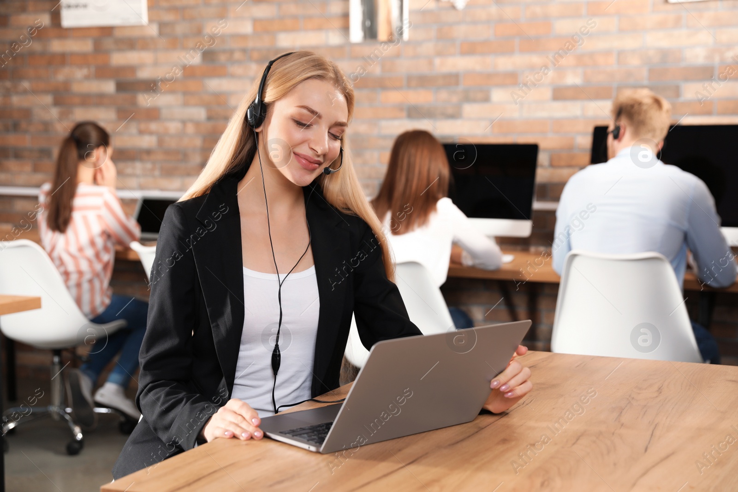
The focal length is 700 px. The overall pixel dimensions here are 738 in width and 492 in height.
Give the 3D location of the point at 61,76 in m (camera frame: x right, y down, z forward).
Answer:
(-1.85, -1.02, 4.18)

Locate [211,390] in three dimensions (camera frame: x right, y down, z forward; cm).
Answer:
(-29, 27, 130)

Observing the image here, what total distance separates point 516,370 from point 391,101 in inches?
107

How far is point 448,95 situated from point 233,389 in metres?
2.56

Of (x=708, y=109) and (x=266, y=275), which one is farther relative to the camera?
(x=708, y=109)

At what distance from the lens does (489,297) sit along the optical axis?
358 centimetres

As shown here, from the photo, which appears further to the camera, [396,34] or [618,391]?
[396,34]

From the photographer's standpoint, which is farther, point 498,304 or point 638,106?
point 498,304

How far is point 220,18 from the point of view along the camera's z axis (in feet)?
12.8

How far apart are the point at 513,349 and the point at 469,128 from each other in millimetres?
2618

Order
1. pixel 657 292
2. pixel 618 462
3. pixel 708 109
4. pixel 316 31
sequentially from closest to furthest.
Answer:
pixel 618 462 → pixel 657 292 → pixel 708 109 → pixel 316 31

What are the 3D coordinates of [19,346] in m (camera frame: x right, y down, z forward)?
(-2.16, 0.62, 4.30)

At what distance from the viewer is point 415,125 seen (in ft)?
12.0

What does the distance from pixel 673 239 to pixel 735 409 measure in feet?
4.56

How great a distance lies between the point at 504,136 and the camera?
348 cm

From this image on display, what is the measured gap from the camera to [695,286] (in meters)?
2.66

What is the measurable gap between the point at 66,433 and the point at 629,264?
2.56 m

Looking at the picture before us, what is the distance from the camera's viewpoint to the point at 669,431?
1040mm

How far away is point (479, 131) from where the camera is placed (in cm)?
352

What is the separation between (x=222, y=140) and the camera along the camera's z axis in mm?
1465

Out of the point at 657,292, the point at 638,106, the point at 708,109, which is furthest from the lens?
the point at 708,109

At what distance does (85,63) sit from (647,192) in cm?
328

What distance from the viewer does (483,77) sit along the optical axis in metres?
3.50
